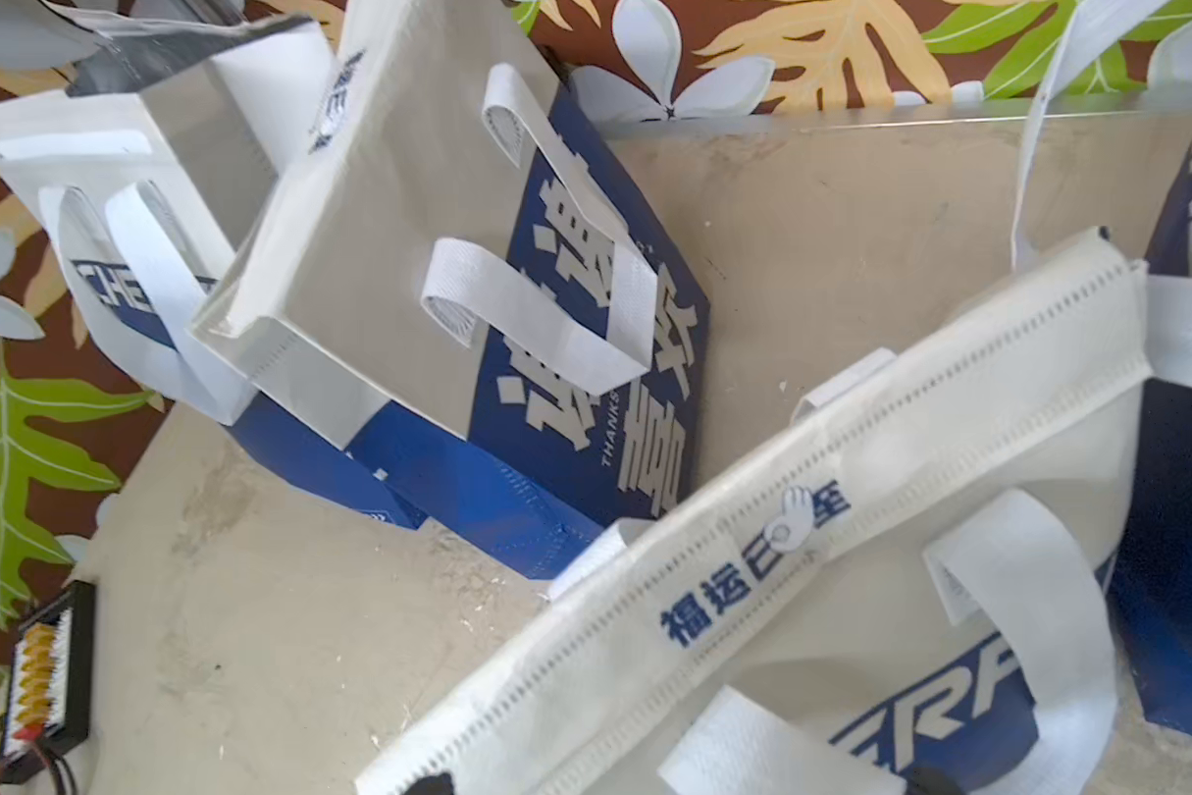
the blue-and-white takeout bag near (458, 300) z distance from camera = 25 cm
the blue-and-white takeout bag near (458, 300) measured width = 26 cm
